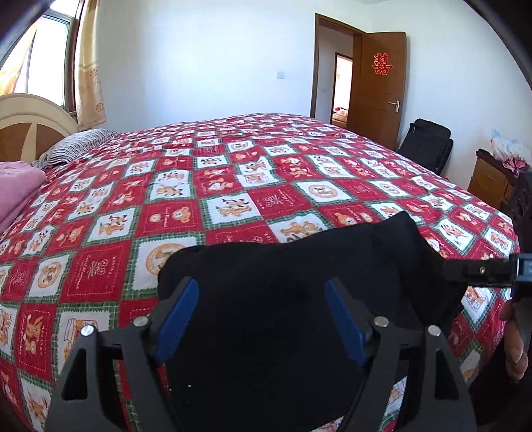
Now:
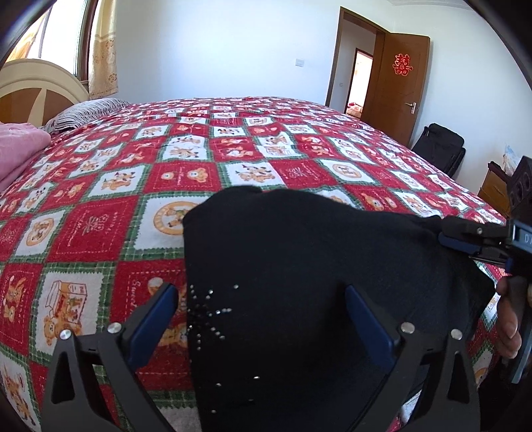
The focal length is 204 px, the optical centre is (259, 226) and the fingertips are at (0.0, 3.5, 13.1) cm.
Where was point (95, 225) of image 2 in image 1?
[97, 269]
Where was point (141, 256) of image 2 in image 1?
[138, 295]
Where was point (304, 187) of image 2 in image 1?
[279, 215]
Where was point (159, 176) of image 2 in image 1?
[147, 218]
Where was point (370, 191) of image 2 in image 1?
[345, 209]
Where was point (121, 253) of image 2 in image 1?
[122, 294]
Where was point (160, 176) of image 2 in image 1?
[149, 219]
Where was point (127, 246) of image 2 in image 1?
[126, 287]
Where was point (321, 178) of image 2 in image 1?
[296, 204]
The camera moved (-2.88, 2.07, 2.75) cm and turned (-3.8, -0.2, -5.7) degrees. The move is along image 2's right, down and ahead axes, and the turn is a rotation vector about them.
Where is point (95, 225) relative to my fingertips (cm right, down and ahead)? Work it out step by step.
Same point in image 1: (97, 269)
Lens distortion: too large to triangulate
Depth by eye ≈ 15.7 cm
Right of the camera ≈ -16.7 cm
Down from the camera ≈ -0.1 cm
Offset = (right, down, depth) - fingertips = (-16.7, -0.1, 15.7) - (0.0, 3.5, 13.1) = (-16.7, -3.6, 2.6) cm
Between the fingers? no
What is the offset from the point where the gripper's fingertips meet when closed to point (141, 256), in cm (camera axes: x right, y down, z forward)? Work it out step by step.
Same point in image 1: (138, 295)
Lens distortion: too large to triangulate
Depth by eye ≈ 14.1 cm
Right of the camera ≈ -9.4 cm
Down from the camera ≈ 2.3 cm
Offset = (right, down, depth) - fingertips = (-9.4, 2.3, 14.1) - (0.0, 3.5, 13.1) = (-9.4, -1.2, 1.0) cm
Between the fingers? no
